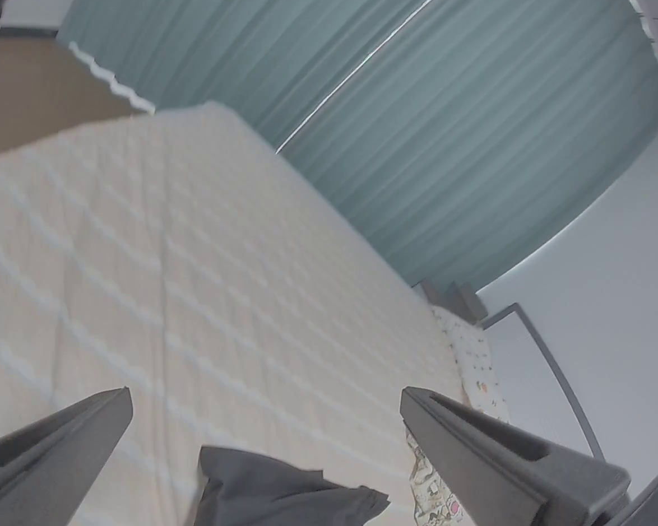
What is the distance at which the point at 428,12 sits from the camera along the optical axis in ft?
3.855

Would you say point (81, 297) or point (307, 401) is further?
point (307, 401)

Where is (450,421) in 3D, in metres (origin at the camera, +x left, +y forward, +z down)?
(-0.035, 0.075, 0.044)

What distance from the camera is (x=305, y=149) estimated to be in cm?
156.7

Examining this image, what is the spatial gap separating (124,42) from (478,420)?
2082 mm

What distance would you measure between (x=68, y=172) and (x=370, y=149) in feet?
4.888

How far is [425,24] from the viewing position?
3.972 ft

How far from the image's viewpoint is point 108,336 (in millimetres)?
263

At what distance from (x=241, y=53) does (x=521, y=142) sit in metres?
1.659

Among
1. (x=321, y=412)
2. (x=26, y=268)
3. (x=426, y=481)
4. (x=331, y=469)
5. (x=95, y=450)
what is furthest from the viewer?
(x=426, y=481)

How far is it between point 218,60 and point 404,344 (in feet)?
5.349

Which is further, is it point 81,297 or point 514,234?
point 514,234

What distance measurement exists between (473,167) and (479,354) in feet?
3.466

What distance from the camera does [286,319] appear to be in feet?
1.858

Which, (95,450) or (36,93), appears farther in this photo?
(36,93)

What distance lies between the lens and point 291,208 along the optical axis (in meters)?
0.950

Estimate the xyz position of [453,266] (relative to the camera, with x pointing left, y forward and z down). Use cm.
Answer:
(-87.4, 203.2, 2.7)

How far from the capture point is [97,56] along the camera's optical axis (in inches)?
45.78

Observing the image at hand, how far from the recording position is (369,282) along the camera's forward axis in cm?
113.4

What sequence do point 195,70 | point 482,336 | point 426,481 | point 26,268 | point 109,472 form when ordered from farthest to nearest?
1. point 482,336
2. point 195,70
3. point 426,481
4. point 26,268
5. point 109,472

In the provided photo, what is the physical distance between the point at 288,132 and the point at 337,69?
0.427 m

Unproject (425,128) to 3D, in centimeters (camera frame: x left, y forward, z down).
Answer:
(-55.2, 151.3, -72.1)

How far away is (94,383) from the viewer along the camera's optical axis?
222 mm
